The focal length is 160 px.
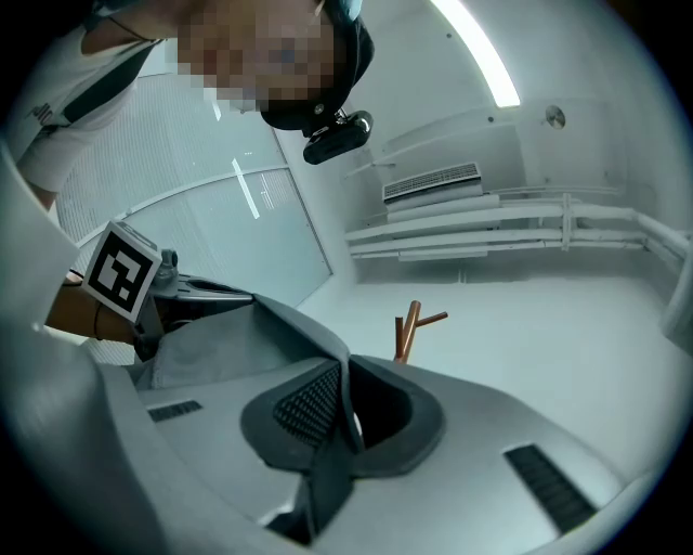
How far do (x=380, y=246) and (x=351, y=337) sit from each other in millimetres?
806

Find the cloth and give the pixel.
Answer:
(218, 341)

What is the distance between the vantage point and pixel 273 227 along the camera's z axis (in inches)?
41.26

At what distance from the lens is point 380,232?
53.38 inches

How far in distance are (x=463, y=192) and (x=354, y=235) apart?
0.970m

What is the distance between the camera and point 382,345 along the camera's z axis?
0.959 meters

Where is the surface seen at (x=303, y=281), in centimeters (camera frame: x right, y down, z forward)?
(-33.3, 2.5, 124.8)

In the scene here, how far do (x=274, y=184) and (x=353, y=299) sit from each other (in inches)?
44.95

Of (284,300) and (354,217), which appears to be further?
(354,217)

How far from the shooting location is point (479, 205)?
0.893 m

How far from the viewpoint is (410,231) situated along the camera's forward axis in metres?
1.256

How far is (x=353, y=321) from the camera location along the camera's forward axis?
124.9cm

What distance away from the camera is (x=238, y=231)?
873 millimetres

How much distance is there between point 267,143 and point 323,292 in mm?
1247

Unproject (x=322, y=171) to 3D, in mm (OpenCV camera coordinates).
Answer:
(-226, -978, 1351)

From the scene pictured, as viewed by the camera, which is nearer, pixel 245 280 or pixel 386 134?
pixel 245 280

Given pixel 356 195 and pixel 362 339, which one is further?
pixel 356 195

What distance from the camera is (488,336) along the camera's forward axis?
695 millimetres
